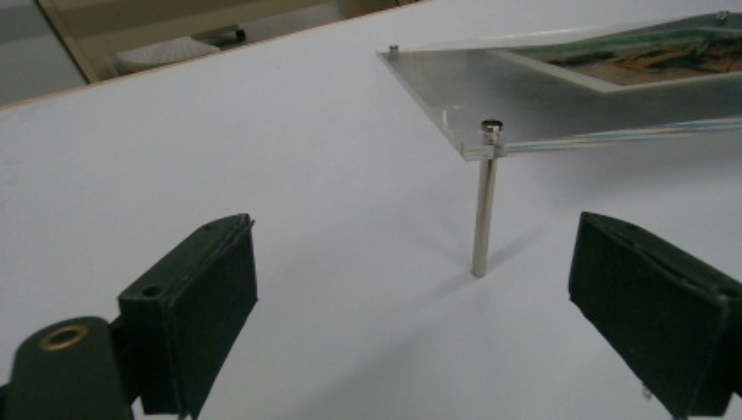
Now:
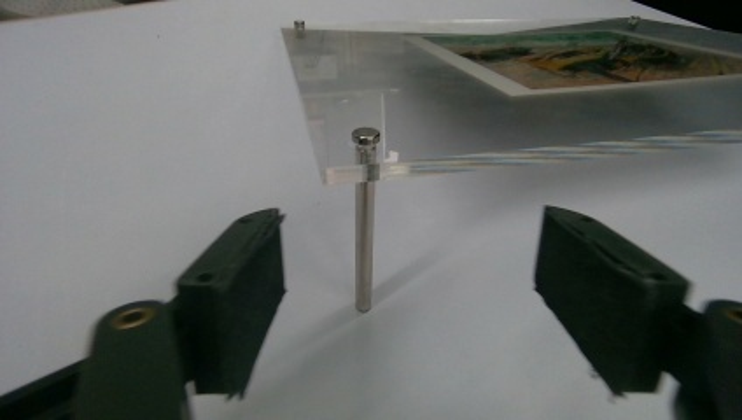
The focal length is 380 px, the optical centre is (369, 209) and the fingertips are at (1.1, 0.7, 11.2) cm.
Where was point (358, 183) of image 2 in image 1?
[486, 161]
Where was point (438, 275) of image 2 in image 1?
[543, 248]
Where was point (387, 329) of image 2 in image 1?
[501, 291]
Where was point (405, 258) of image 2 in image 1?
[511, 234]
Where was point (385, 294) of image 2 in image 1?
[497, 263]
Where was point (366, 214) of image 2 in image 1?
[488, 188]
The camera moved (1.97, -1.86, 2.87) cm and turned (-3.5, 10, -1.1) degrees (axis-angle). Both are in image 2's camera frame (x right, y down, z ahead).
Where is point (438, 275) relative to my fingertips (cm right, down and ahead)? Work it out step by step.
Same point in image 1: (543, 248)
Lens distortion: small
With the camera's turn undone = (543, 248) rotated by (3.5, -10, 1.1) degrees = (467, 225)
Shift in y = 225 - 275 = -50 px
Pixels from centre = 225 - 209 = 16 px
Depth = (focal length * move down - pixels from centre * move ahead) / shift = (380 * (-1.86) - 16 * 2.87) / (-50) = (-706.8 - 45.92) / (-50) = -752.72 / (-50) = 15.1 cm
Right of the camera = (x - centre x) * depth / focal length = (438 - 369) * 15.1 / 380 = 2.7 cm
Down from the camera = (y - centre y) * depth / focal length = (275 - 209) * 15.1 / 380 = 2.6 cm
From the fingertips = (right, down, depth) - fingertips = (2.7, 2.6, 15.1) - (1.1, 0.7, 11.2) = (1.6, 1.9, 3.9) cm
Is that point where the fingertips would close? no
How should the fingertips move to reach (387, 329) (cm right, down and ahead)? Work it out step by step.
Same point in image 1: (501, 291)
Lens distortion: small
With the camera's turn undone = (501, 291) rotated by (3.5, -10, 1.1) degrees = (428, 266)
Shift in y = 266 - 329 = -63 px
Pixels from centre = 266 - 209 = 57 px
Depth = (focal length * move down - pixels from centre * move ahead) / shift = (380 * (-1.86) - 57 * 2.87) / (-63) = (-706.8 - 163.59) / (-63) = -870.39 / (-63) = 13.8 cm
Right of the camera = (x - centre x) * depth / focal length = (387 - 369) * 13.8 / 380 = 0.7 cm
Down from the camera = (y - centre y) * depth / focal length = (329 - 209) * 13.8 / 380 = 4.4 cm
From the fingertips = (right, down, depth) - fingertips = (0.7, 4.4, 13.8) - (1.1, 0.7, 11.2) = (-0.4, 3.7, 2.6) cm
Is that point where the fingertips would close? no
